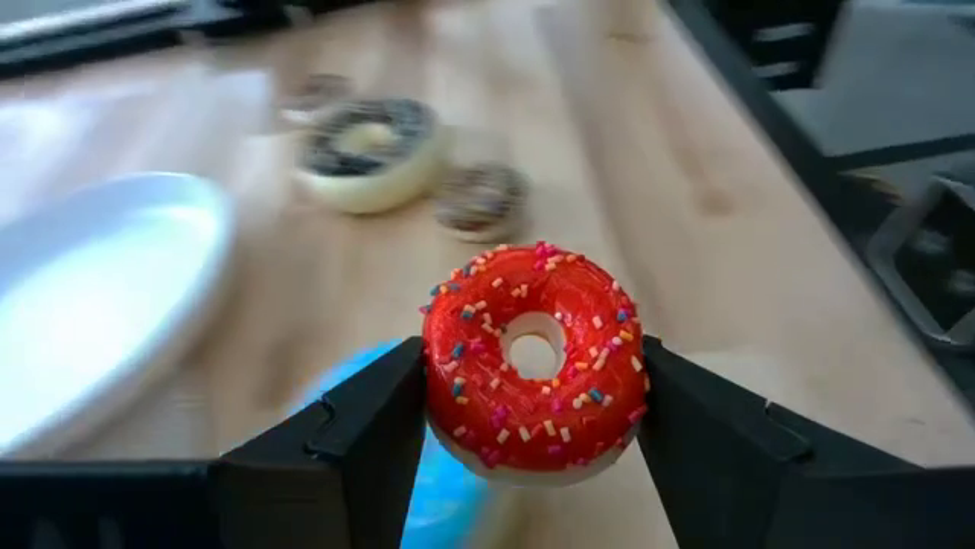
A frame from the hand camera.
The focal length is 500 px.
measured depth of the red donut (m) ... 0.08
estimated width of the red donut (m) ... 0.04
